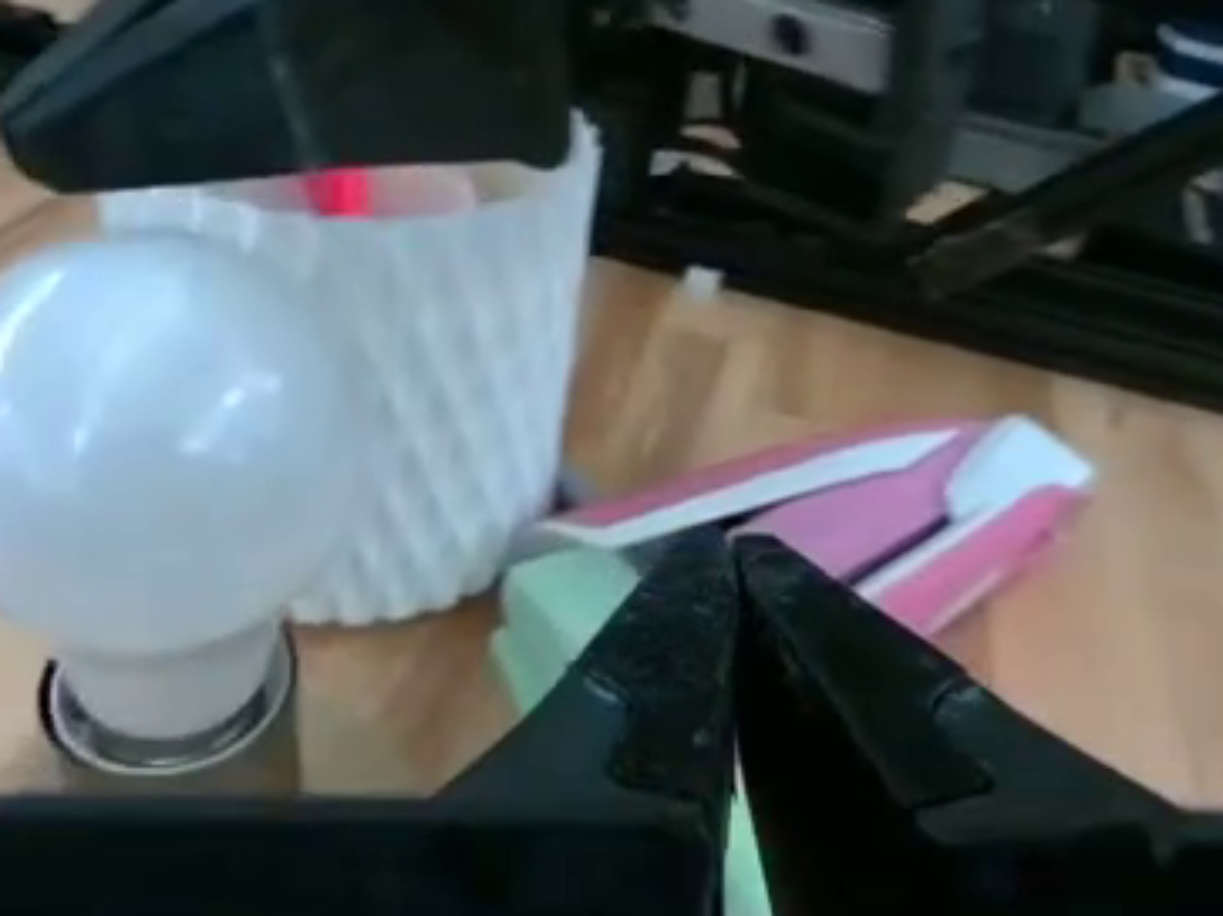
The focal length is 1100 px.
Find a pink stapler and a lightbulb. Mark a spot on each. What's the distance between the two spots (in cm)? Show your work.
Pink stapler: pixel (924, 510), depth ≈ 31.5 cm
Lightbulb: pixel (136, 409), depth ≈ 13.4 cm
Difference across the image ≈ 15.6 cm
Depth difference = 31.5 - 13.4 = 18.1 cm
Straight-line distance = √(difference across the image² + depth difference²) = √(15.6² + 18.1²) = 23.9 cm
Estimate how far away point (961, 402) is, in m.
0.421
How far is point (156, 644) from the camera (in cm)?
14.4
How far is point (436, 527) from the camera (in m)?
0.280
